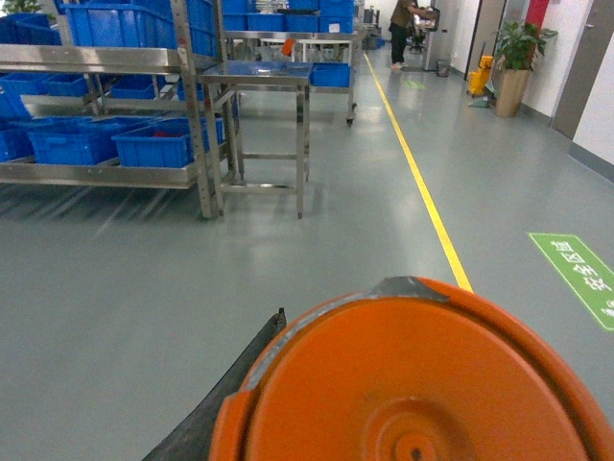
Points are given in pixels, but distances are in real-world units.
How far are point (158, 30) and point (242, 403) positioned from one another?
2054mm

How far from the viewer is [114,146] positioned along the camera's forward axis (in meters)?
2.160

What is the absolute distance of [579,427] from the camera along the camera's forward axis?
0.071 meters

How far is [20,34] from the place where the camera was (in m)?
2.105

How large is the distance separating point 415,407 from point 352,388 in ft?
0.045

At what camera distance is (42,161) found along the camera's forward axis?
6.541ft

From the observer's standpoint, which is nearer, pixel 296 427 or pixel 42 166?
pixel 296 427

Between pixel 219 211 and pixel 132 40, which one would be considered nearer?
pixel 132 40

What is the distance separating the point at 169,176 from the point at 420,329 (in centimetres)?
203.4

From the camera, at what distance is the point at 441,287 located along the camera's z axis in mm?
86

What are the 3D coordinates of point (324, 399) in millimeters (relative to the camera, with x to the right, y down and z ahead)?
(2, 34, 83)

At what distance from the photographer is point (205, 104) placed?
1869 mm

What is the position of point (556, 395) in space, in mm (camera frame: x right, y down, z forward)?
(46, 30, 73)

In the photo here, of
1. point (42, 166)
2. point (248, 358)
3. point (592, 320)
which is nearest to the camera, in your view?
point (248, 358)

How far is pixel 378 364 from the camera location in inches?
3.36

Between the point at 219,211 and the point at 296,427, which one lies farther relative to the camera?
the point at 219,211

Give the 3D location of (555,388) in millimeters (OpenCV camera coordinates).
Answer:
(46, 28, 74)

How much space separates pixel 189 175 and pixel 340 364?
2.039 m

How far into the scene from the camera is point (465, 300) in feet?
0.271

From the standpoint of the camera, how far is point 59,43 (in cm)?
243.1

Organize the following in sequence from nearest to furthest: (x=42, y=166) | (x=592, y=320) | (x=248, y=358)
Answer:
(x=248, y=358) < (x=592, y=320) < (x=42, y=166)

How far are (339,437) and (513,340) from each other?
1.60 inches

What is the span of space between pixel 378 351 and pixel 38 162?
2.427 meters
